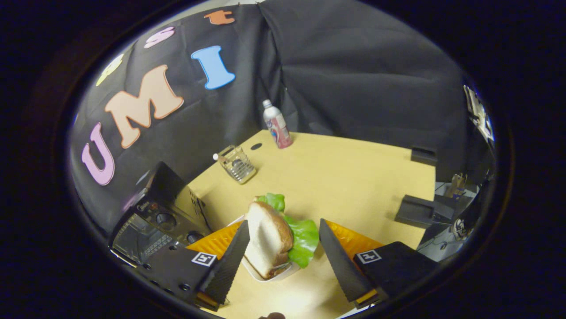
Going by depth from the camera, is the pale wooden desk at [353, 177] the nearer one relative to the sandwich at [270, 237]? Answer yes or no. No.
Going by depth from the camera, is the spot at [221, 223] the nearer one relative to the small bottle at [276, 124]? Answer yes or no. Yes.
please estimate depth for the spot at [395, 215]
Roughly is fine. It's roughly 19 cm from the lens.
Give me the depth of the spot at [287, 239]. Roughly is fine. It's 12 cm away.
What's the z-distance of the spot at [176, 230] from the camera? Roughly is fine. 17 cm from the camera.
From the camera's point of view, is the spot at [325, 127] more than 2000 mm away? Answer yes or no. No.
